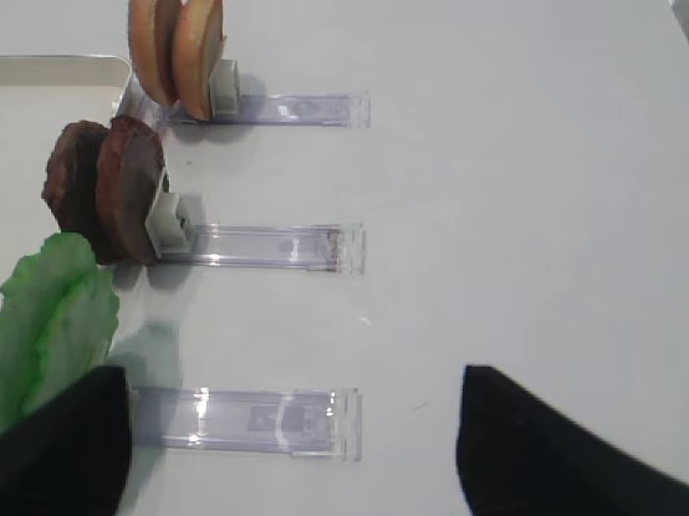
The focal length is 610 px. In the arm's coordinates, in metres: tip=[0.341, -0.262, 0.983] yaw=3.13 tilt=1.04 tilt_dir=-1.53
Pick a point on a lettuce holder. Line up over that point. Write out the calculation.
Lettuce holder: at (246, 419)
Going straight down, the gripper lands: below the picture
Error right in the picture: about -0.041 m
Error up in the picture: about 0.093 m
Picture right, in the arm's axes = (cos(yaw), sin(yaw)) = (cos(3.13), sin(3.13)) = (-1.000, 0.012)
Picture up, in the arm's axes = (-sin(yaw), cos(yaw)) = (-0.012, -1.000)
Move = error right * picture right + error up * picture up = -0.041 * (-1.000, 0.012) + 0.093 * (-0.012, -1.000) = (0.040, -0.093) m
Target = tip + move = (0.341, -0.262) + (0.040, -0.093) = (0.381, -0.355) m
Length of the move = sqrt(0.040^2 + (-0.093)^2) = 0.101 m
Already lined up (within 0.02 m)? 0.101 >= 0.02, so no
